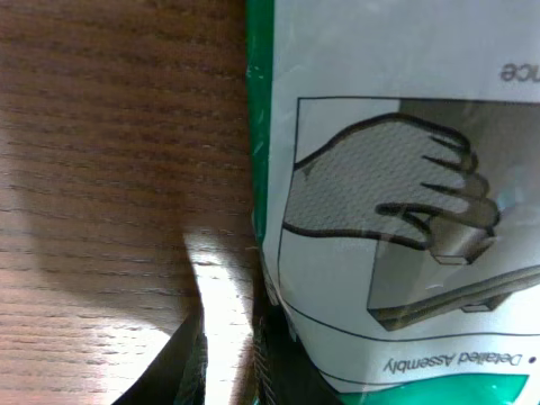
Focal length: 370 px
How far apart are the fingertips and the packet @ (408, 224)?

about 0.054 m

